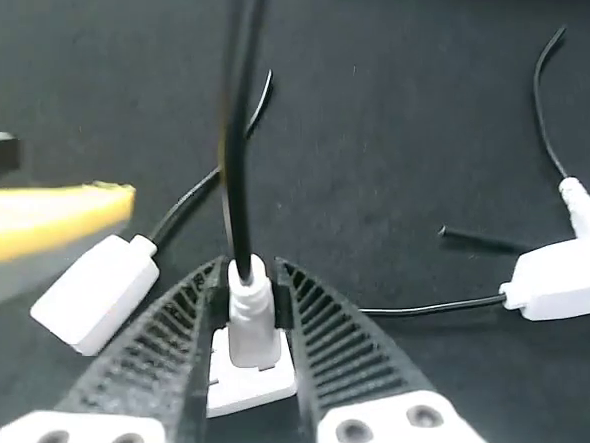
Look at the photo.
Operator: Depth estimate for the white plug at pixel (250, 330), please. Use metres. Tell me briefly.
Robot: The depth of the white plug at pixel (250, 330) is 0.119m.
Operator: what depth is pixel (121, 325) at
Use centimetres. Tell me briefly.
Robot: The depth of pixel (121, 325) is 20.6cm.
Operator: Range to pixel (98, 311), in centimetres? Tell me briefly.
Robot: The distance from the camera to pixel (98, 311) is 19.0cm.
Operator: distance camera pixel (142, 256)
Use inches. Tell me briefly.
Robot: The range from the camera to pixel (142, 256) is 8.1in.
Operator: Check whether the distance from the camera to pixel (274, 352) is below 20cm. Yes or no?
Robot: yes
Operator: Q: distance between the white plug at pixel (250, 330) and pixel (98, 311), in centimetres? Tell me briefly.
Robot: As the crow flies, the white plug at pixel (250, 330) to pixel (98, 311) is 10.0cm.
